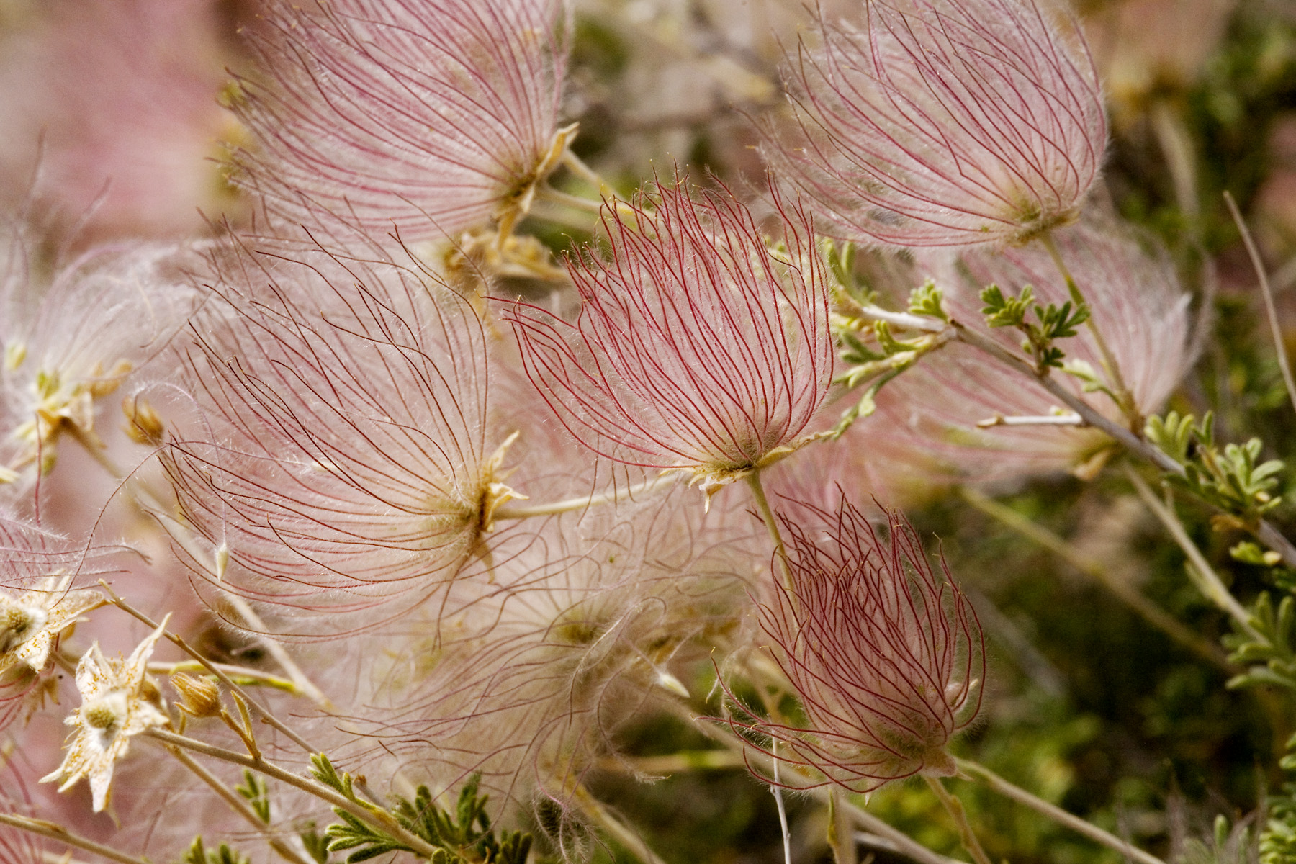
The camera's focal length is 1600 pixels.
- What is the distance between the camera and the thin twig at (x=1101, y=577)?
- ~224 millimeters
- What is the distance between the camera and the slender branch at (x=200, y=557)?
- ~176 millimeters
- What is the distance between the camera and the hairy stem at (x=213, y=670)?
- ~163 millimeters
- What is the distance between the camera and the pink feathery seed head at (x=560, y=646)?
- ~176 millimeters
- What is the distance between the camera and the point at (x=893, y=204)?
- ~171 millimeters
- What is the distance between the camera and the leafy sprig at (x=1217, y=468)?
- ~174 millimeters
